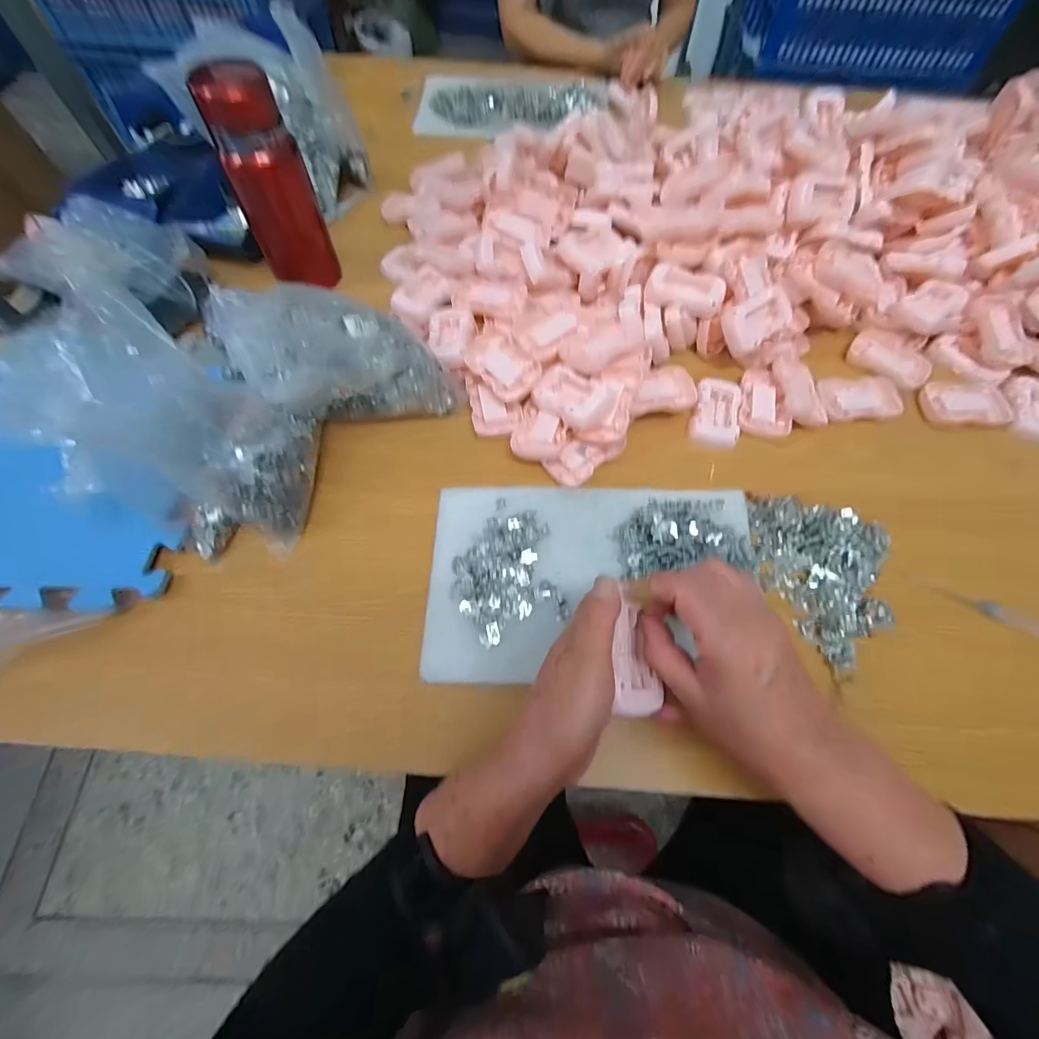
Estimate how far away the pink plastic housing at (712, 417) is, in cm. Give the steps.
Edge pixels: (716, 378), (716, 448)
Real span ≈ 7.9 cm
Span in pixels = 448 - 378 = 70 px
Focal length ≈ 450 px
Distance from the camera = focal length × real span / span in pixels = 450 × 7.9 / 70 = 50.8 cm
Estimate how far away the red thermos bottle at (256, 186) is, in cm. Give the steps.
Edge pixels: (218, 60), (317, 286)
Real span ≈ 28.2 cm
Span in pixels = √((317 - 218)² + (286 - 60)²) = 247 px
Distance from the camera = focal length × real span / span in pixels = 450 × 28.2 / 247 = 51.4 cm
